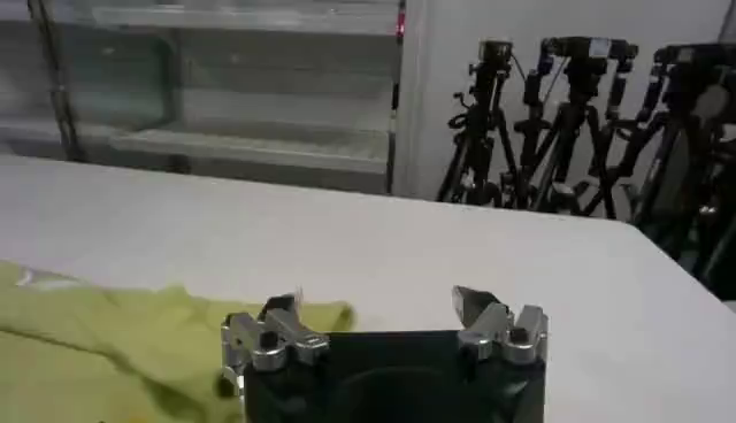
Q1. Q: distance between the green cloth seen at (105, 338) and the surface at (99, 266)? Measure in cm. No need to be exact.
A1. 14

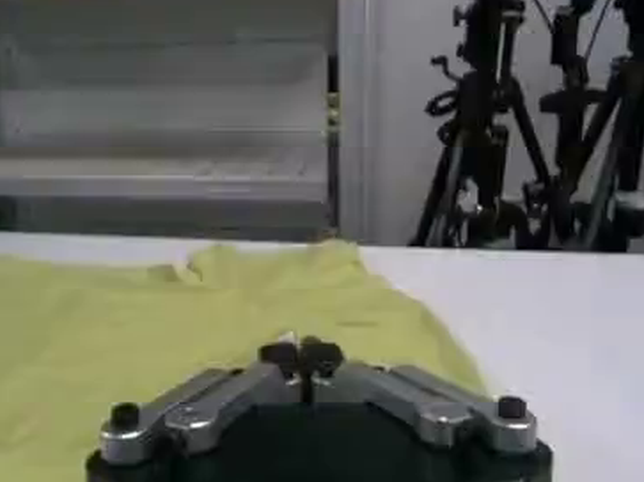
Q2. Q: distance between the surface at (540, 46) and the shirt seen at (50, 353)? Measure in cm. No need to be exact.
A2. 126

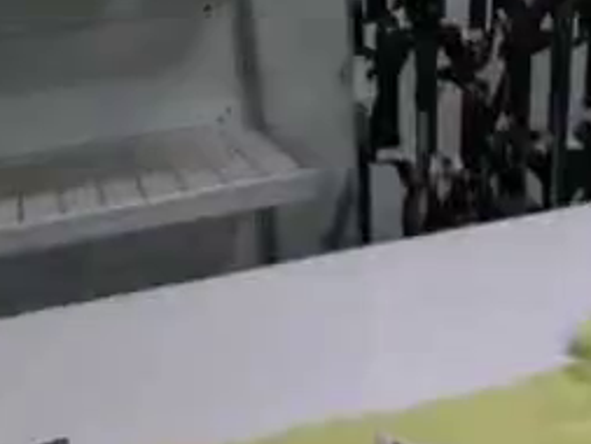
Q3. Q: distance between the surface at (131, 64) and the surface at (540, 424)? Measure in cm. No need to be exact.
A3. 108

